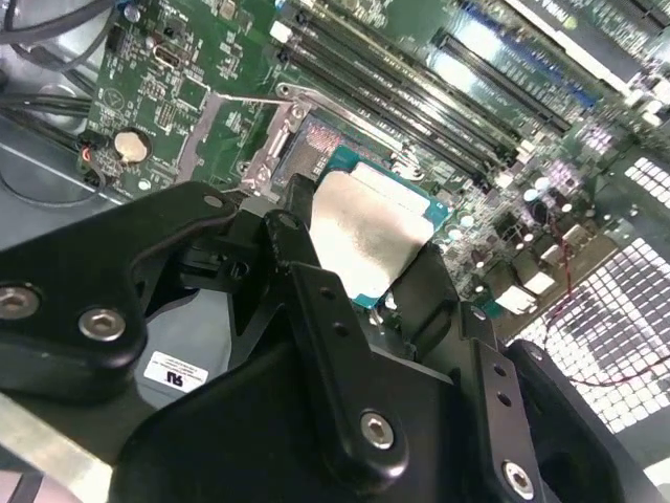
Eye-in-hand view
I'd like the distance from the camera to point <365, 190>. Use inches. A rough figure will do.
5 inches
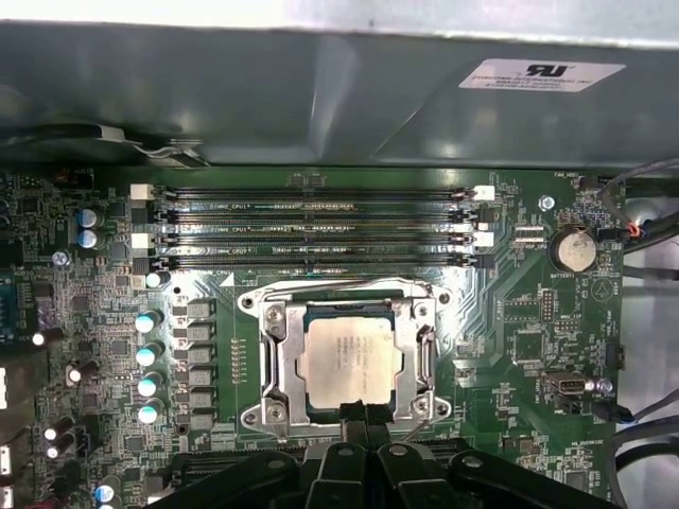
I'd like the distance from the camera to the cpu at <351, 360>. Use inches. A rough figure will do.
8 inches
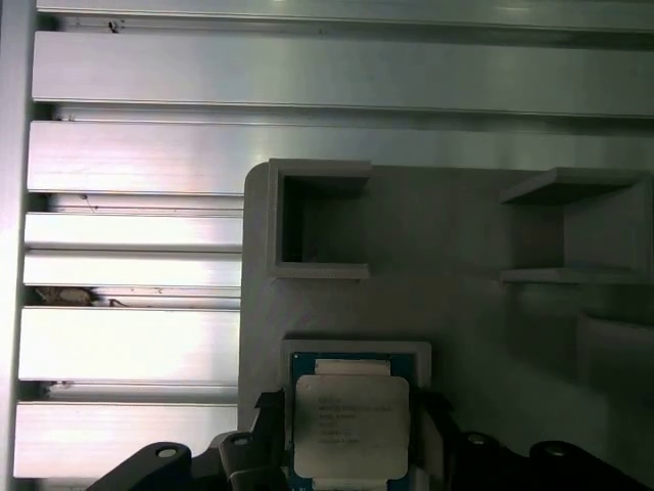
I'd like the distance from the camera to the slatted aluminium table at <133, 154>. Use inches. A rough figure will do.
7 inches
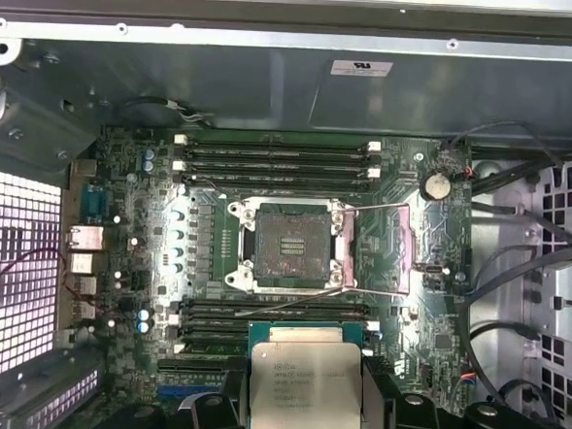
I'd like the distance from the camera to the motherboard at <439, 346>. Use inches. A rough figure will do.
12 inches
